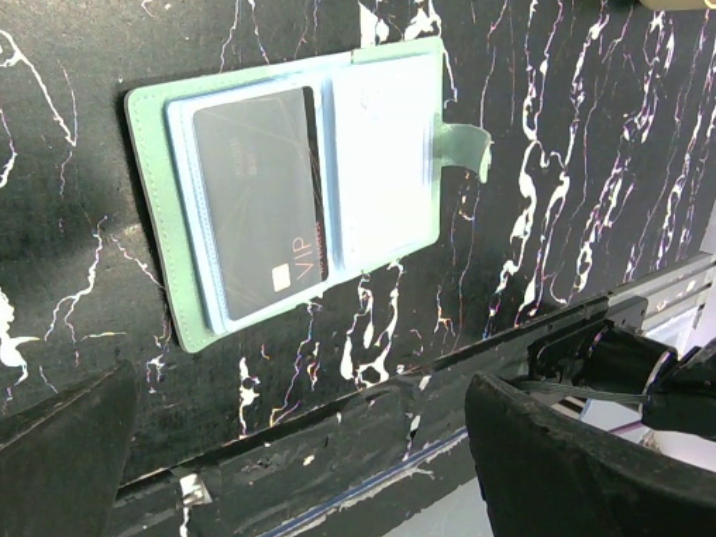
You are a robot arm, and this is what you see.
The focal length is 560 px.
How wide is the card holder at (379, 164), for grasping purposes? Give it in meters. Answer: Roughly 0.101 meters
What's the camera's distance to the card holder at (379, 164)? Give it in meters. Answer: Roughly 0.255 meters
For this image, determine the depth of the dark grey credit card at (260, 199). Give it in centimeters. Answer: Roughly 21.9 centimeters
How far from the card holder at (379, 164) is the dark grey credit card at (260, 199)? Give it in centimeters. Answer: Roughly 6.8 centimeters
